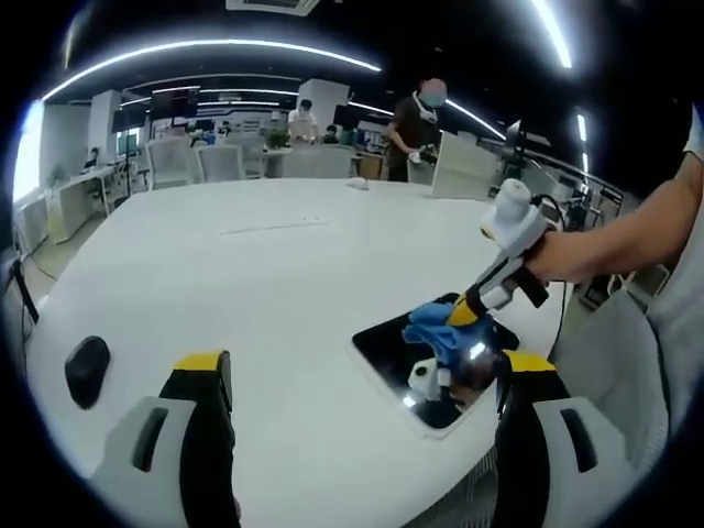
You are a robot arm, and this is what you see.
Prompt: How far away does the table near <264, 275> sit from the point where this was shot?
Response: I'd estimate 39.5 cm.

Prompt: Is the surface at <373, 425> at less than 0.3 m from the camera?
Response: Yes

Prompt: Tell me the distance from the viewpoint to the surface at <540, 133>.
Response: Approximately 321.6 cm.

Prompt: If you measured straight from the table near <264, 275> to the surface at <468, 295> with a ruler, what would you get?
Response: About 33.5 cm, straight-line.

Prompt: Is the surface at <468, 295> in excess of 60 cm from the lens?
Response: No

